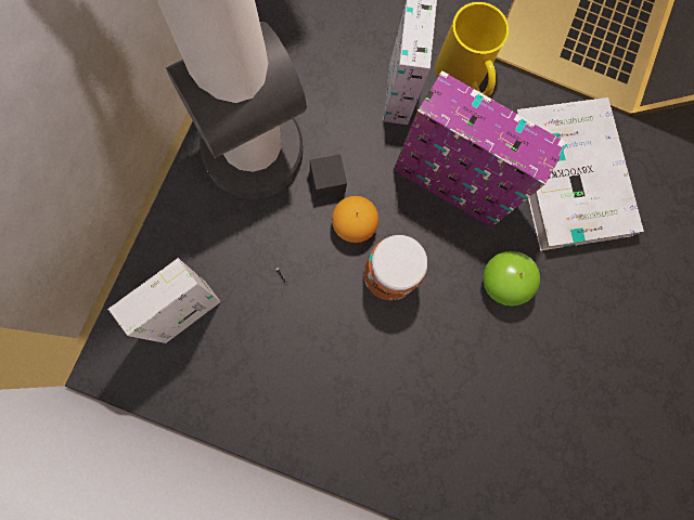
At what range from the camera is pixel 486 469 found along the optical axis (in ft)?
2.57

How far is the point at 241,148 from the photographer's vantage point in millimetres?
724

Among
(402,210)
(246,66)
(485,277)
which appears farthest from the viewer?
(402,210)

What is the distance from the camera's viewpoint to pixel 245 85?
59.2 cm

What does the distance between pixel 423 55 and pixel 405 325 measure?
14.02 inches

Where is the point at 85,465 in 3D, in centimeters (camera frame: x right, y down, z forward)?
(-22.0, 17.3, 48.9)

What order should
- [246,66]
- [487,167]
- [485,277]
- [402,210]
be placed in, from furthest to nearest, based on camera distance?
1. [402,210]
2. [485,277]
3. [487,167]
4. [246,66]

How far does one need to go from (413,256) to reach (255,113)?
0.852ft

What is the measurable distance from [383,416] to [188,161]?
0.45 m

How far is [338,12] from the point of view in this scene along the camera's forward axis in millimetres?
897

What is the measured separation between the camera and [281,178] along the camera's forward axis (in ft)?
2.64

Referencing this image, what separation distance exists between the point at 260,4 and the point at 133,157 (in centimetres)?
71.5

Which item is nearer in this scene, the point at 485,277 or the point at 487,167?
the point at 487,167

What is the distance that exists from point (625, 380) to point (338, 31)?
0.66m

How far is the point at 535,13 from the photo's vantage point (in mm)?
905

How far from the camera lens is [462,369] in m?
0.81

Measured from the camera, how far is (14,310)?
3.929 feet

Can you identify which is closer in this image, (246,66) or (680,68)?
(246,66)

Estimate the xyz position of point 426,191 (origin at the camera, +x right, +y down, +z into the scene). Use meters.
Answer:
(0.117, -0.101, 0.852)

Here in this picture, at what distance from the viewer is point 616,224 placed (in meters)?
0.82

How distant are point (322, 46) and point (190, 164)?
27.0 centimetres

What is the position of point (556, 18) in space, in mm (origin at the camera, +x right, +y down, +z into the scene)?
(326, -375, 905)
